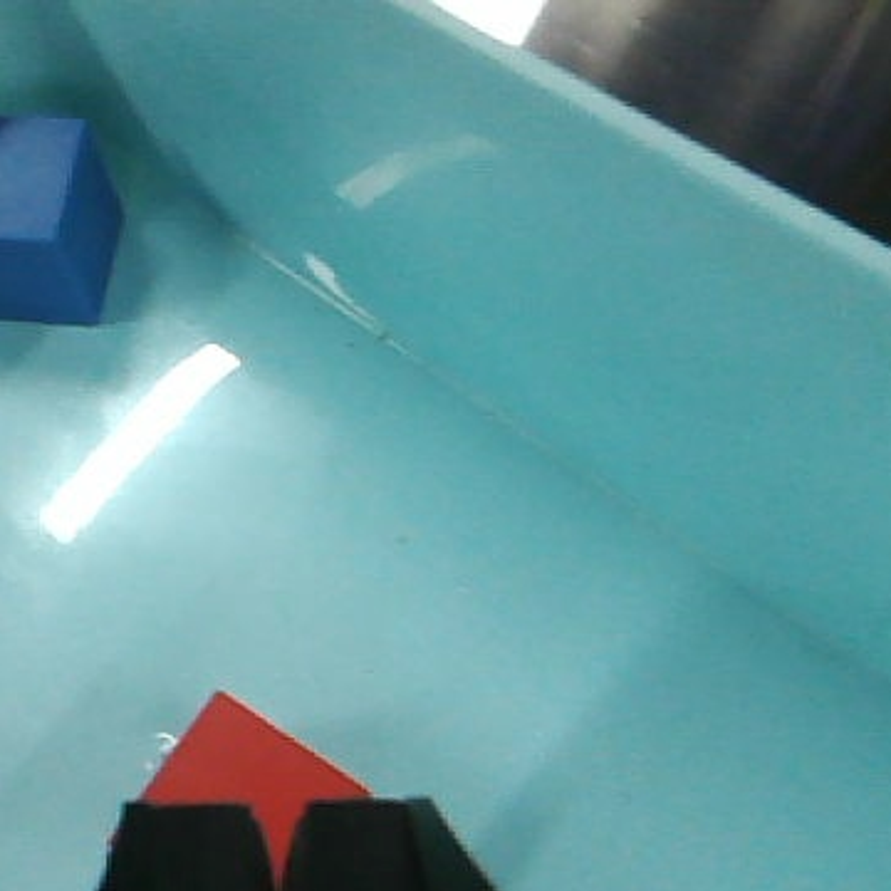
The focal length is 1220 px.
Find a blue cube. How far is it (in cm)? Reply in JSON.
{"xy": [18, 221], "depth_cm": 27.5}
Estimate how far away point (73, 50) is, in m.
0.282
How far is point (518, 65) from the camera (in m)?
0.200
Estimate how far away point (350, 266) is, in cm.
27.8
